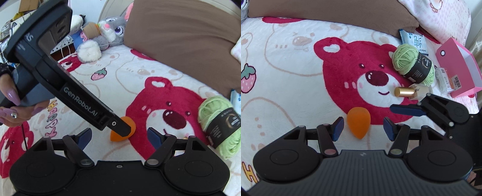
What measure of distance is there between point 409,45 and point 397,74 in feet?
0.259

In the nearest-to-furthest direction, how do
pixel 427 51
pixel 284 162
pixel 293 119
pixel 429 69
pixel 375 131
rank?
pixel 284 162, pixel 293 119, pixel 375 131, pixel 429 69, pixel 427 51

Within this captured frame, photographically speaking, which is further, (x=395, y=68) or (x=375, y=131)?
(x=395, y=68)

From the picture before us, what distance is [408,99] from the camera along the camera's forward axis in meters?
0.255

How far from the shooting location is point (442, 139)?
2.43 inches

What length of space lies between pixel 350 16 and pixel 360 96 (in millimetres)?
222

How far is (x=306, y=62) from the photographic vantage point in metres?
0.208

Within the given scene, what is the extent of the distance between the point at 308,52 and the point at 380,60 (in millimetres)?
169

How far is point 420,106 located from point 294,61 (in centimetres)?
25.6

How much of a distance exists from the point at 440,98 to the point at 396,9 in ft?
0.918

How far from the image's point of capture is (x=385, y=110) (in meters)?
0.223

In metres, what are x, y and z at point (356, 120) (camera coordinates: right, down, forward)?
(-0.010, 0.043, 0.176)

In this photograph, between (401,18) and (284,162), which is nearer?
(284,162)

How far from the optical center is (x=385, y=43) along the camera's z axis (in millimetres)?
292

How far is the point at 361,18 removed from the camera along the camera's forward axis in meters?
0.265

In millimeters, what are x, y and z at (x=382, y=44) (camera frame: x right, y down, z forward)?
(54, -133, 287)

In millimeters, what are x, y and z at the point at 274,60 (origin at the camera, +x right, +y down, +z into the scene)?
(-193, -71, 184)

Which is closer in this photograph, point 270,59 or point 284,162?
point 284,162

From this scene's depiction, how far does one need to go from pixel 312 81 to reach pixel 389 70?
7.00 inches

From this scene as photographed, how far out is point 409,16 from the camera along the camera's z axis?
0.277 metres

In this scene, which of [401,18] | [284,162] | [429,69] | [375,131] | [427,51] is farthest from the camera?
[427,51]

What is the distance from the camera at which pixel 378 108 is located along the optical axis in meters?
0.220

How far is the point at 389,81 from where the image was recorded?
0.252m
